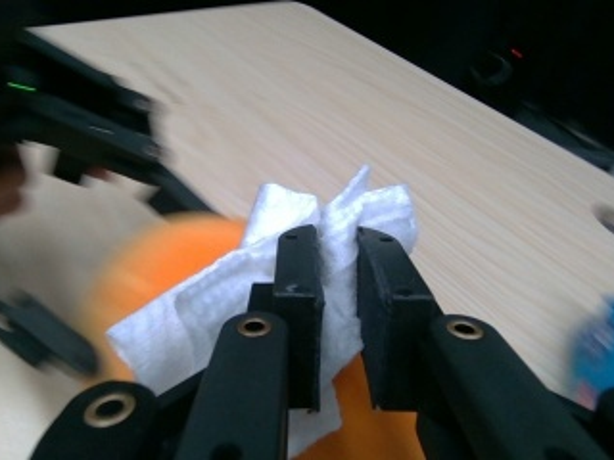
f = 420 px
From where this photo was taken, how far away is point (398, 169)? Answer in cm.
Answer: roughly 38.6 centimeters
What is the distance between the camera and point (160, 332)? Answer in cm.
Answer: roughly 9.0 centimeters
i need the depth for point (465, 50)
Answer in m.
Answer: roughly 1.546 meters
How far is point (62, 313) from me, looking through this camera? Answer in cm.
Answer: roughly 22.3 centimeters
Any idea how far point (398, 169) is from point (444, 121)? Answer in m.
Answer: roughly 0.128 meters
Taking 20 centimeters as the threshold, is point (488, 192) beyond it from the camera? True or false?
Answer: true
